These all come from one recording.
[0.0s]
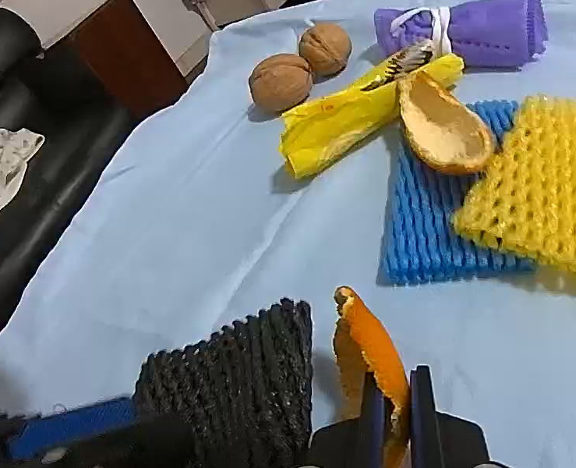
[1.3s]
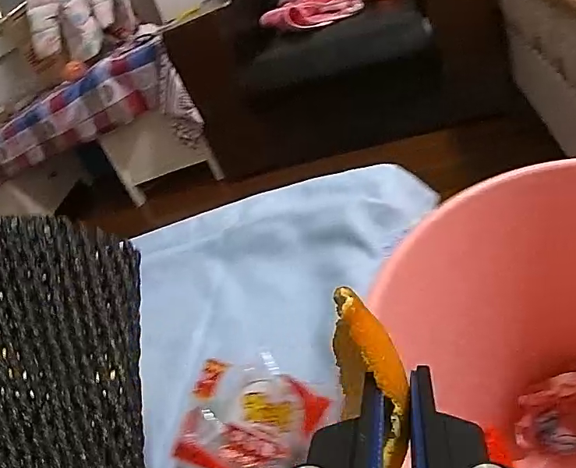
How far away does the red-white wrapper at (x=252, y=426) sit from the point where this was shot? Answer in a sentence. It's about 0.208 metres away.
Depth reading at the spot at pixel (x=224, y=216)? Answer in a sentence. It's 0.374 metres away.
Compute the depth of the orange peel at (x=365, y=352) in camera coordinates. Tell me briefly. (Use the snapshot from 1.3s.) Roughly 0.113 metres.
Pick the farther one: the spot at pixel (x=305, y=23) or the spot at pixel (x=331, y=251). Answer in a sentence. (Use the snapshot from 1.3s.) The spot at pixel (x=305, y=23) is further.
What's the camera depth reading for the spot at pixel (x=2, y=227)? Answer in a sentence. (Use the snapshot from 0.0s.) It's about 0.930 metres away.
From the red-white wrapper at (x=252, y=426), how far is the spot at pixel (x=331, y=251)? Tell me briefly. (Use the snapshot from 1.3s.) Roughly 0.129 metres.
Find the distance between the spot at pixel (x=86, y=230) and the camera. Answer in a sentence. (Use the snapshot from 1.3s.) The camera is 0.172 metres from the spot at pixel (x=86, y=230).
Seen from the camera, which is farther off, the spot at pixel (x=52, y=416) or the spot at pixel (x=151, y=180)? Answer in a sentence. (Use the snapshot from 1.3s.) I think the spot at pixel (x=151, y=180).
